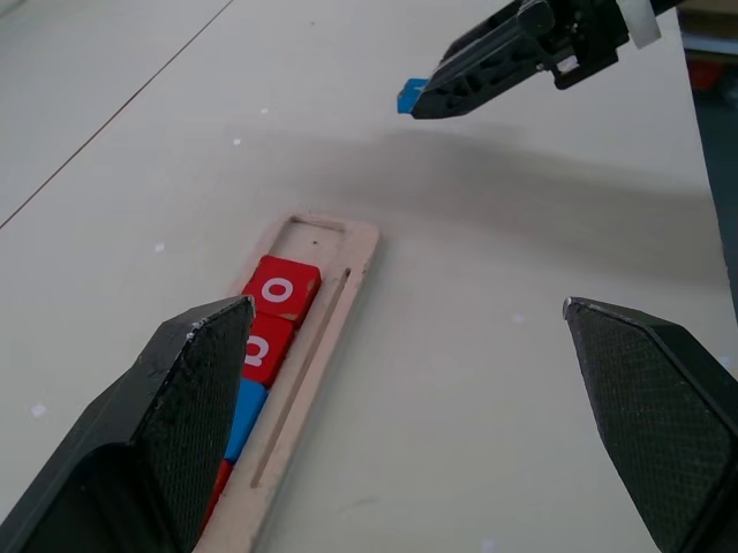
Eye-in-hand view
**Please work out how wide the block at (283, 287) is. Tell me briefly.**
A gripper closing on the block at (283, 287) needs an opening of about 1.2 inches.

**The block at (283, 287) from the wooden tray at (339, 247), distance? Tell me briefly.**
Straight-line distance, the block at (283, 287) to the wooden tray at (339, 247): 1.6 inches.

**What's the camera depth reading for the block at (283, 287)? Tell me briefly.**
The block at (283, 287) has a depth from the camera of 8.2 inches.

